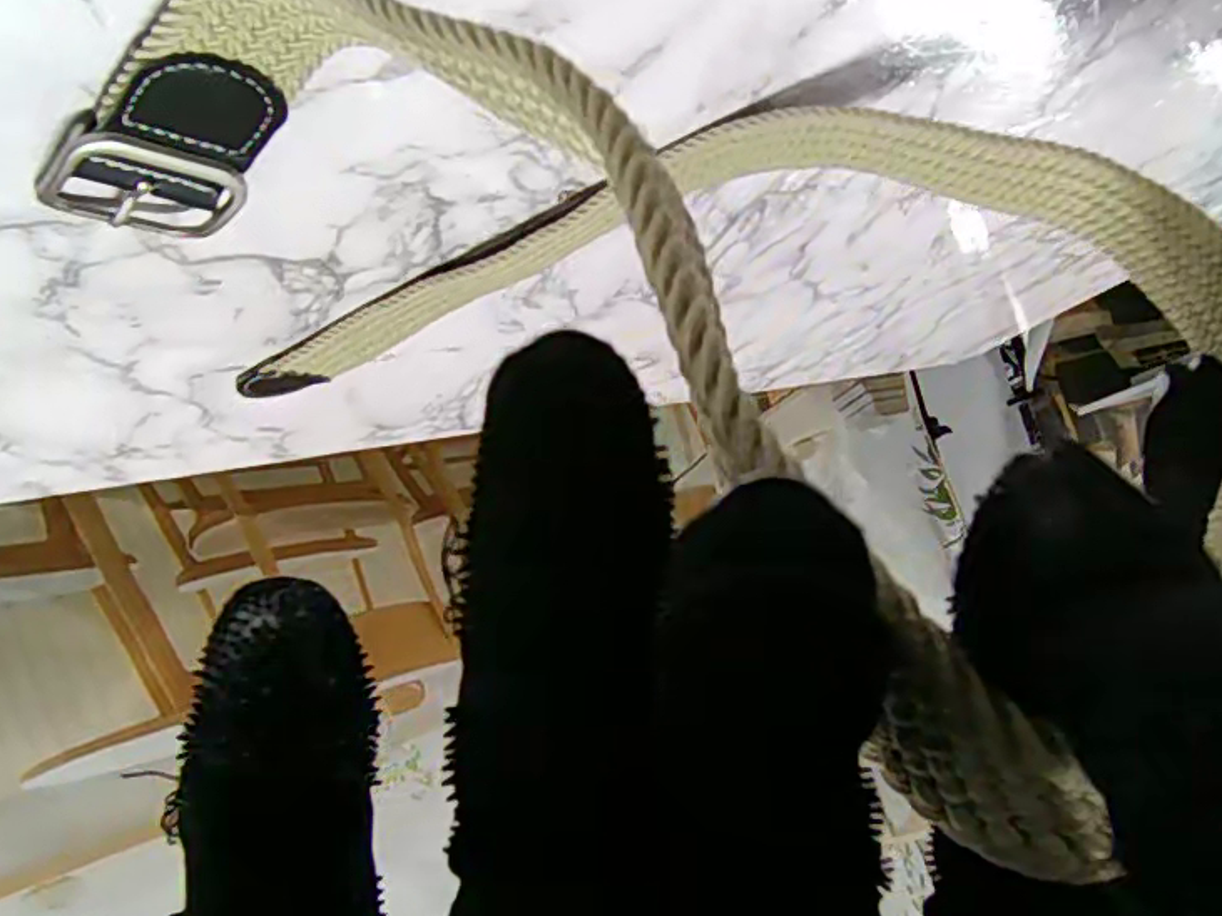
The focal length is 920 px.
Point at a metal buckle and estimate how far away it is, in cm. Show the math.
Location: (157, 166)
Edge pixels: (53, 154), (228, 220)
Size in pixels = √((228 − 53)² + (220 − 154)²) = 187 px
Actual size ≈ 5.1 cm
Depth = focal length × actual size ÷ size in pixels = 920 × 5.1 ÷ 187 = 25.1 cm
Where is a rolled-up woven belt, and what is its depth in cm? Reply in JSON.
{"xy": [218, 66], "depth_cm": 21.2}
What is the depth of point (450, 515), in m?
0.800
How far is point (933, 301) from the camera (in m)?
0.680
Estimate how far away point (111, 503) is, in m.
0.598
